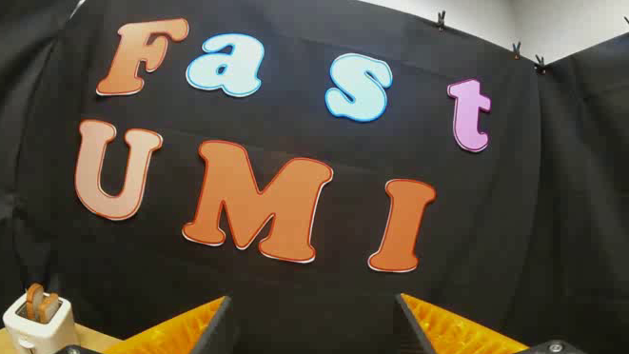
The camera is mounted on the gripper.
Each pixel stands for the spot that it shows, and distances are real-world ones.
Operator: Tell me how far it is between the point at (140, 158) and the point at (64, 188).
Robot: Approximately 32.3 cm
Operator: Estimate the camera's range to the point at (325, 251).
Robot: Approximately 77.8 cm
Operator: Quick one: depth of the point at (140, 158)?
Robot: Approximately 76.8 cm
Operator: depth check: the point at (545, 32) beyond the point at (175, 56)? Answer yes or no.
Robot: Yes
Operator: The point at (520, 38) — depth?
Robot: Approximately 133.3 cm
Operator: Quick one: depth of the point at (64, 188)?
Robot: Approximately 74.9 cm
